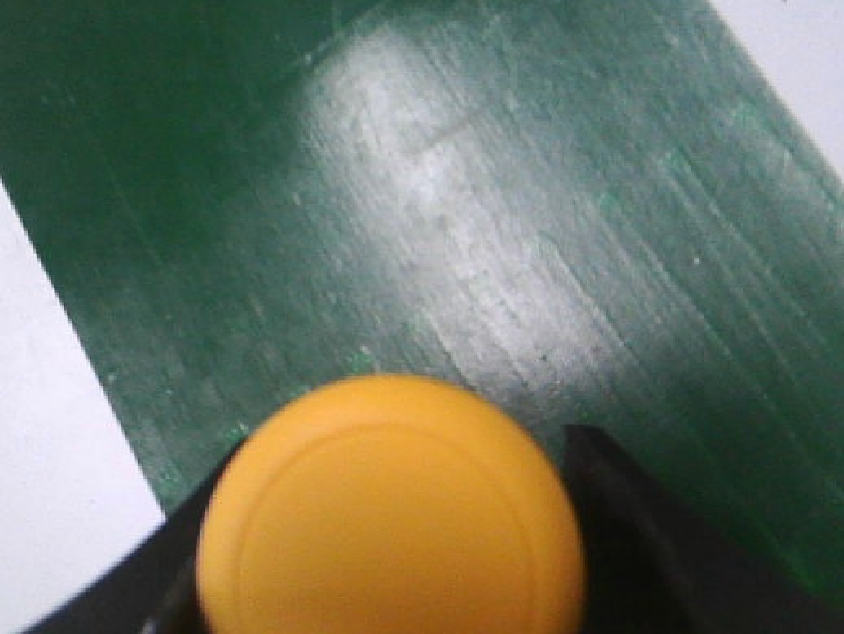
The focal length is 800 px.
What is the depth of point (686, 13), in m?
0.160
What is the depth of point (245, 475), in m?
0.084
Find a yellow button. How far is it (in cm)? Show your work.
Pixel: (390, 540)
Edge pixels: (202, 532), (577, 532)
Apparent size = 577 - 202 = 375 px
Actual size: about 3.8 cm
Depth = focal length * actual size / apparent size = 800 * 3.8 / 375 = 8.1 cm
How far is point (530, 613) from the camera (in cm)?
7.7
